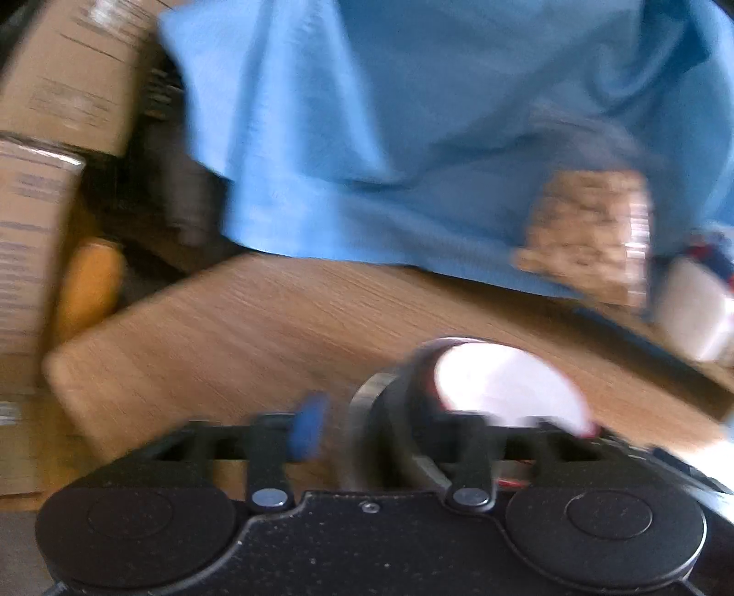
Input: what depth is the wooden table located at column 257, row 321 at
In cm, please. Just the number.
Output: 28
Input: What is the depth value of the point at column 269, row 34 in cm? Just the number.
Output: 23
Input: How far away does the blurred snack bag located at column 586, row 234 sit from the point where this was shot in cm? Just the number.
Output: 30
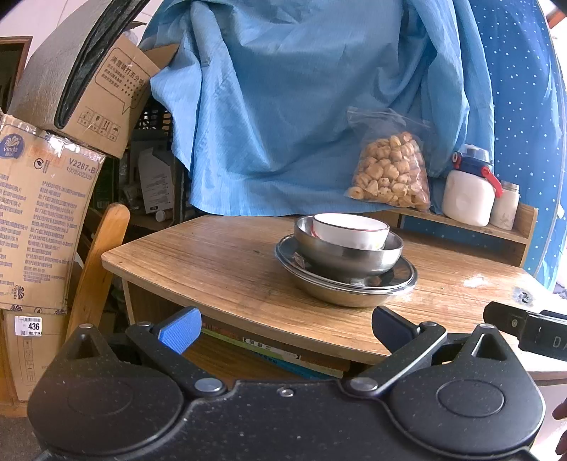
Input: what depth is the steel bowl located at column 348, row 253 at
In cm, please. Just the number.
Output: 26
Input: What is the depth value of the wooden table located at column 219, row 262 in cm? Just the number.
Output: 32
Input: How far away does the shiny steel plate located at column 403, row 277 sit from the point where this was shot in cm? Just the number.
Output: 27
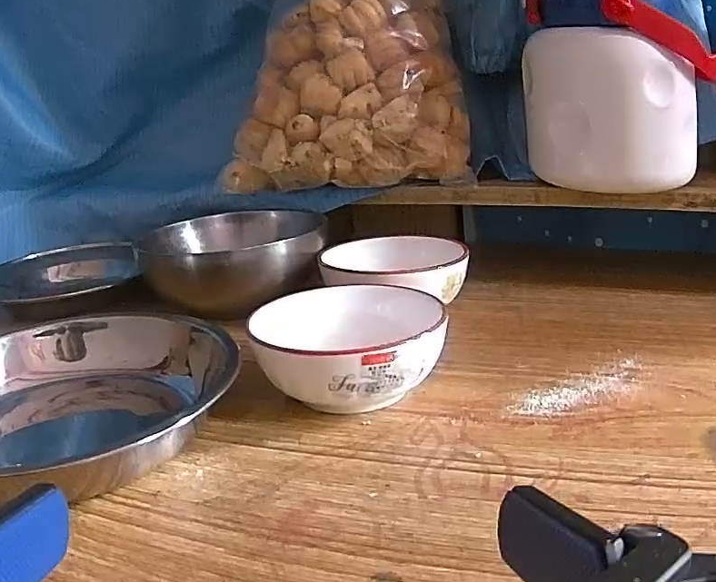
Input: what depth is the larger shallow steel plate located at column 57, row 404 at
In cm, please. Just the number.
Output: 29
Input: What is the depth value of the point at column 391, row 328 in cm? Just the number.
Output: 33
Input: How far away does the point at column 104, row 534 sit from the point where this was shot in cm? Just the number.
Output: 21
